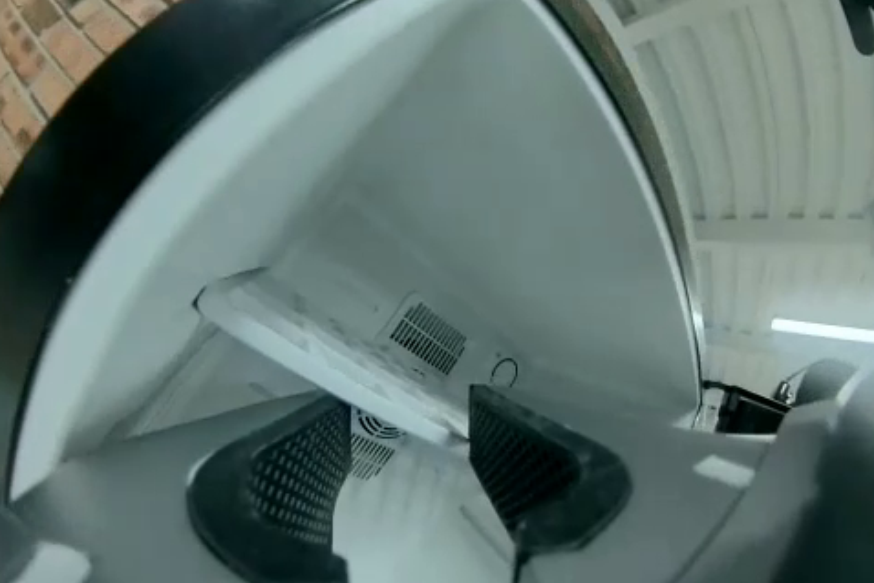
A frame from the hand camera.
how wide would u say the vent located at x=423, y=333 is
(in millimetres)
Just about 48 mm.
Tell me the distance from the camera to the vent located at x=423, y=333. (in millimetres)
I'd say 282 mm.
